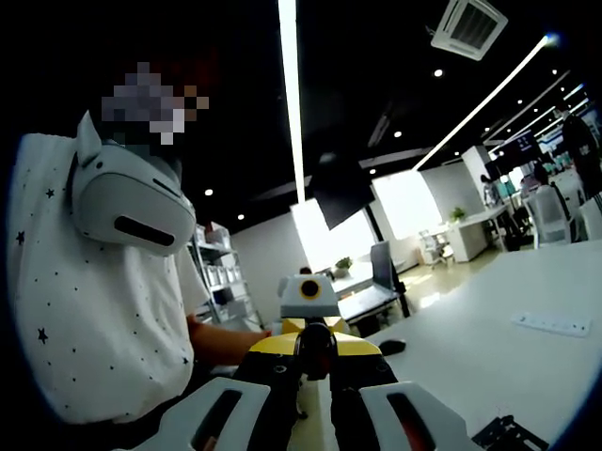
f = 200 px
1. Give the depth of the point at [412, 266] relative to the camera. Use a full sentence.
Along the camera's viewing axis, the point at [412, 266] is 177.2 inches out.
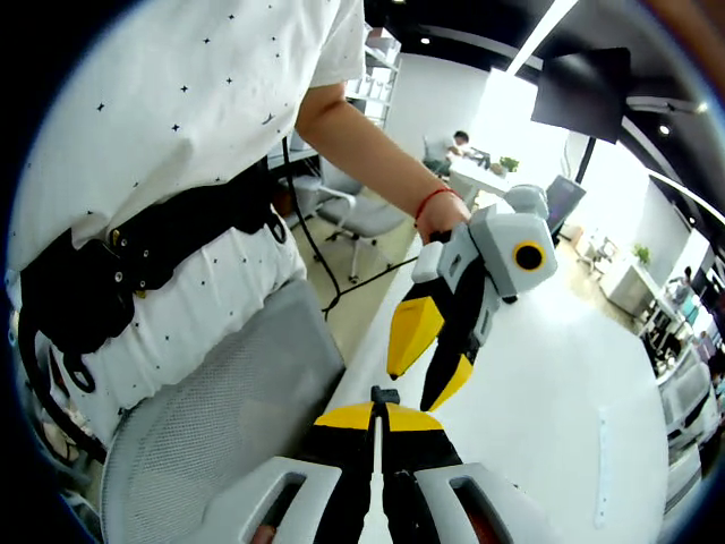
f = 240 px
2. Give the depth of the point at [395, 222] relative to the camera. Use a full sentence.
Along the camera's viewing axis, the point at [395, 222] is 59.7 inches out.
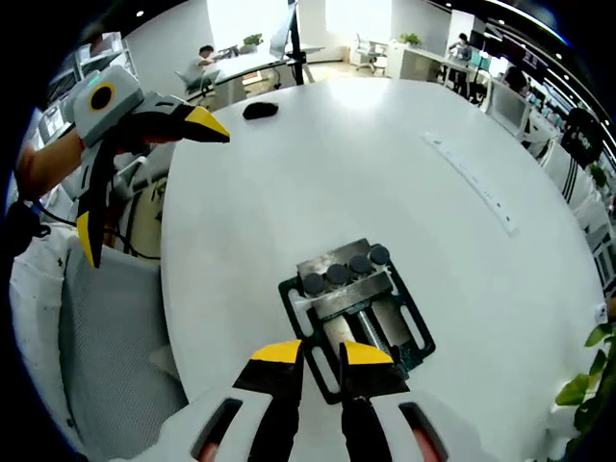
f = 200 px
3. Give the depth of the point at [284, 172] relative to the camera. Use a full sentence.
Along the camera's viewing axis, the point at [284, 172] is 12.9 inches out.
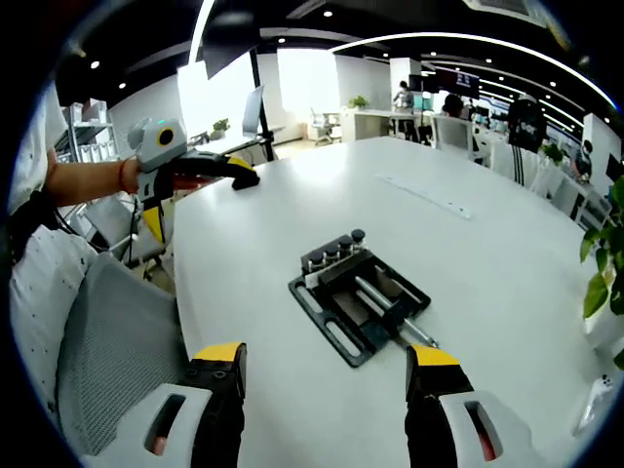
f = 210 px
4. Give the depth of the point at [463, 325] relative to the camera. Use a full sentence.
Along the camera's viewing axis, the point at [463, 325] is 8.4 inches out.
